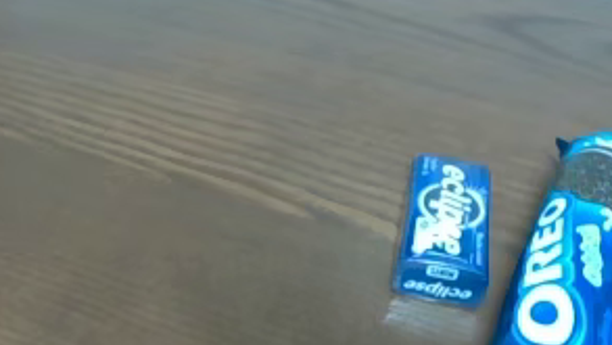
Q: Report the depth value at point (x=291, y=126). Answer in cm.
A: around 39.1 cm
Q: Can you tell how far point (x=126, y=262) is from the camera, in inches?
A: around 11.9 in
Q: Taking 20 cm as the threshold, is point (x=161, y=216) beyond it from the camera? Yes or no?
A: yes
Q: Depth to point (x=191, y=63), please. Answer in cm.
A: around 43.5 cm
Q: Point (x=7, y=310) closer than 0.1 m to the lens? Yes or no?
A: no
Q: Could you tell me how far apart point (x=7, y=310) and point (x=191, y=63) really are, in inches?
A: around 8.2 in
